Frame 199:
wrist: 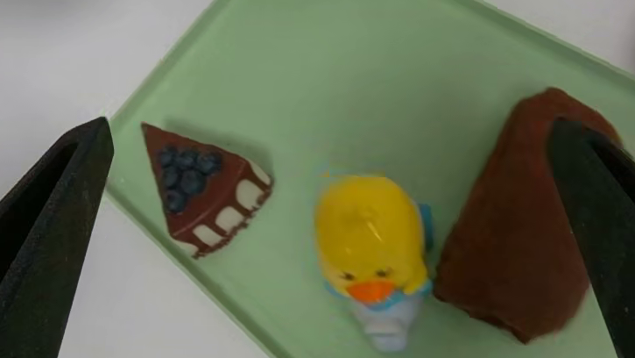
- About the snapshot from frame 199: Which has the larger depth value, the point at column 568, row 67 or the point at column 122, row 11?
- The point at column 122, row 11.
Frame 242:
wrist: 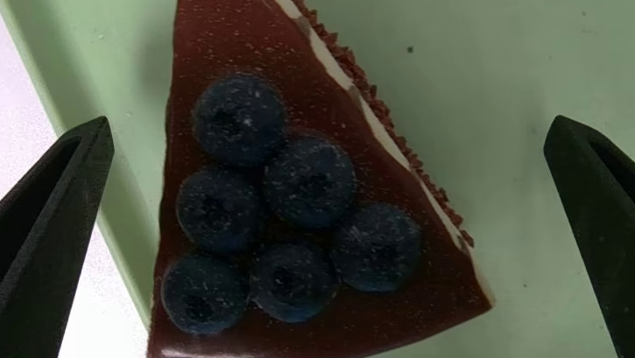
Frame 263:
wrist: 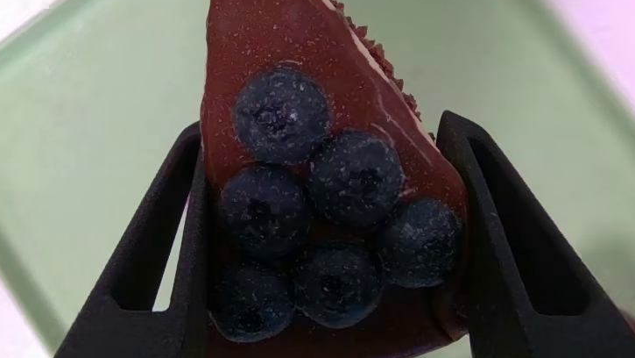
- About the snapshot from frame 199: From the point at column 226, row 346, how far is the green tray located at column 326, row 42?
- 226mm.
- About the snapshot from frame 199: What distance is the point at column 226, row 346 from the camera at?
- 369mm.
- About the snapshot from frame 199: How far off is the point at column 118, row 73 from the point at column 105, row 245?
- 147mm.
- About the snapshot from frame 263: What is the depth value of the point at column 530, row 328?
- 84mm.
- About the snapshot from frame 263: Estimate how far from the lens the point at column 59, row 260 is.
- 259mm.
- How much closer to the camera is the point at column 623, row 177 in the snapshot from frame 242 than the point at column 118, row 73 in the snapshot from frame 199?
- 364mm.
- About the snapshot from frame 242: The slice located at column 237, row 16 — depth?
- 95mm.
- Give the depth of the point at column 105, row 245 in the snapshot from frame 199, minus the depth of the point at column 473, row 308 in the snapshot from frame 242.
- 306mm.
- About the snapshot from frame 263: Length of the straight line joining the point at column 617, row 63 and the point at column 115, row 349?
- 257mm.
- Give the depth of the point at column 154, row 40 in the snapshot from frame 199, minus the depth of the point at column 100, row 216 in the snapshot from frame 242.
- 318mm.
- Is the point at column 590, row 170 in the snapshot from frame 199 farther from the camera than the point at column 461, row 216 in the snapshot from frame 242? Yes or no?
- No.
